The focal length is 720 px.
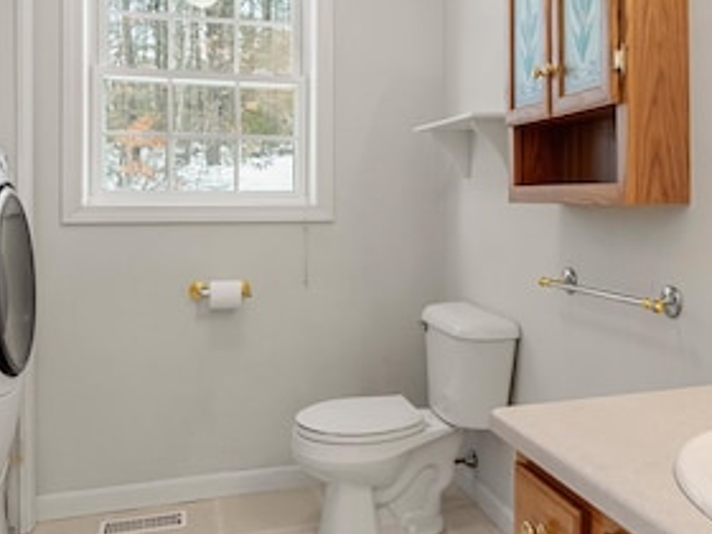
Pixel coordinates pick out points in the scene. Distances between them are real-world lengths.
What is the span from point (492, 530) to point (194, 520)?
1.09 metres

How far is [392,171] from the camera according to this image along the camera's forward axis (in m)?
3.03

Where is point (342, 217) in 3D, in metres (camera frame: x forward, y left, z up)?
(3.01, 0.04, 0.21)

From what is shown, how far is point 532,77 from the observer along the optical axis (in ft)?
6.18

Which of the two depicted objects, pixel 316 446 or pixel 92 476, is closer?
pixel 316 446

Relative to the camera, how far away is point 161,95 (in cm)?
294

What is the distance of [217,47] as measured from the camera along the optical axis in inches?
117

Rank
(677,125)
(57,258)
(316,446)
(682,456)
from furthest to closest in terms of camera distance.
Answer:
1. (57,258)
2. (316,446)
3. (677,125)
4. (682,456)

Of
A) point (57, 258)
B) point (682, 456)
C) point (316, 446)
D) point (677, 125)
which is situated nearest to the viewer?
point (682, 456)

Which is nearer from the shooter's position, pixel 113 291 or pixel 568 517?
pixel 568 517

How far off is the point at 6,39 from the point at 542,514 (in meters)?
2.40

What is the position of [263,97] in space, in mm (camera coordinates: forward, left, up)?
(3024, 373, 715)

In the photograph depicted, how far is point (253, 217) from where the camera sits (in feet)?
9.62

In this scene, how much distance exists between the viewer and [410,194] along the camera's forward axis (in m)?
3.05

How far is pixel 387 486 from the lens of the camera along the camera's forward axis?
2501 millimetres

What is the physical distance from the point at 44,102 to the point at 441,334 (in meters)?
1.66

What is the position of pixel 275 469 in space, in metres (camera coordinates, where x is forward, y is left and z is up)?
(3.04, 0.30, -0.80)

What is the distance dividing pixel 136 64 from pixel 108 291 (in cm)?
89

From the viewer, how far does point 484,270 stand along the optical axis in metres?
2.67

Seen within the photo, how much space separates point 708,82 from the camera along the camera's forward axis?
1447mm

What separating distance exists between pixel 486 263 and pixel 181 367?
49.2 inches

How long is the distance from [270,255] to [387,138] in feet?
2.25

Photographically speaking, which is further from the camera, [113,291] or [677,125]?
[113,291]
